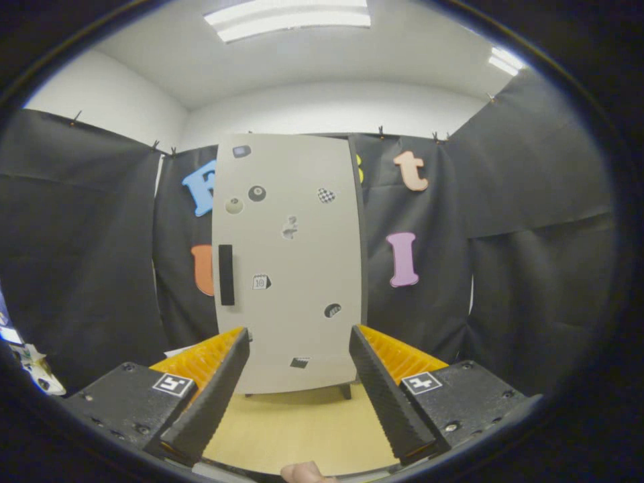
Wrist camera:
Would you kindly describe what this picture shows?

A gripper with two orange and black fingers faces an upright pale panel with a dark handle and several stickers, with colourful letters on the black backdrop behind it.

Estimate the camera's range to the point at (361, 104).

48.2 inches.

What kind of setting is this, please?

It is an indoor workspace enclosed by dark hangings, with bright ceiling lights above.

Which one's further back, the spot at (288, 269) or the point at (142, 237)?

The farther one is the point at (142, 237).

I want to know how far the point at (135, 192) is from the camera.

Looks like 31.9 inches.

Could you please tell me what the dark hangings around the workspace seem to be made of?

Black fabric

